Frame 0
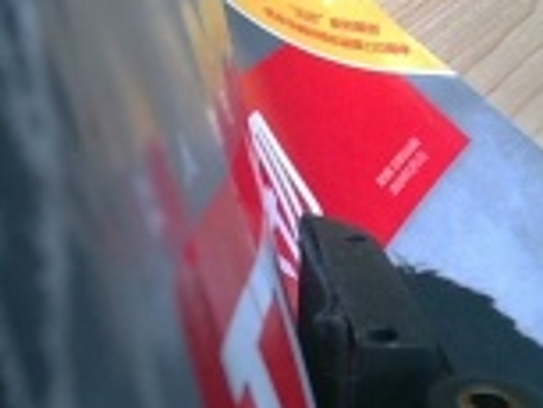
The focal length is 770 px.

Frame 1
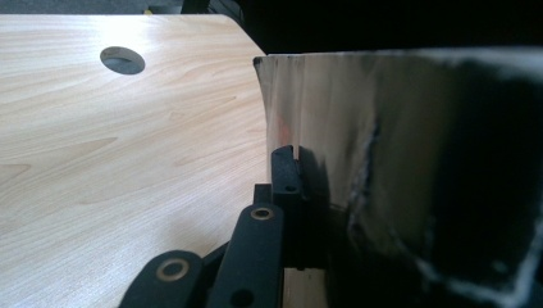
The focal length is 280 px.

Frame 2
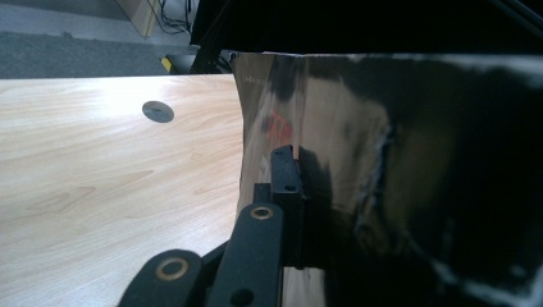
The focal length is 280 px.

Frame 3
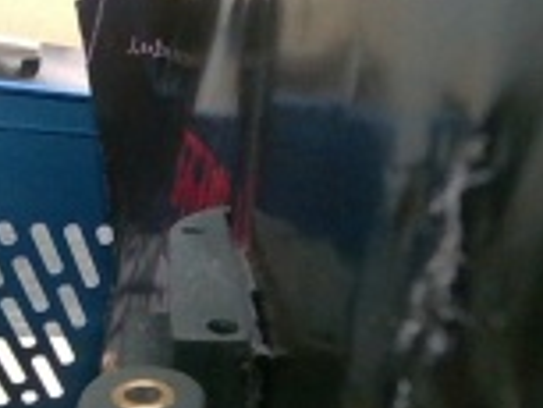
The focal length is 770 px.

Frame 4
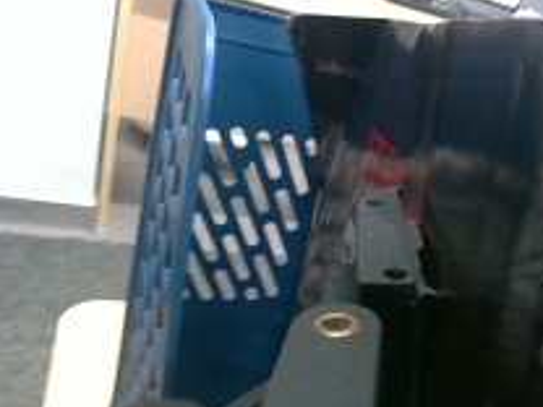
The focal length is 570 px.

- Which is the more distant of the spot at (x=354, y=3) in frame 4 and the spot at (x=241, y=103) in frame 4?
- The spot at (x=354, y=3) in frame 4.
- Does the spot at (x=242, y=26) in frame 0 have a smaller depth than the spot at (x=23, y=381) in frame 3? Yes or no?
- Yes.
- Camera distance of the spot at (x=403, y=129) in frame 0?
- 7.8 inches.
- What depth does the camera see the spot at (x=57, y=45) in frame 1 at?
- 12.2 inches.
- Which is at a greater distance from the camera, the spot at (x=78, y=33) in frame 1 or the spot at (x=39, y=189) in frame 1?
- The spot at (x=78, y=33) in frame 1.
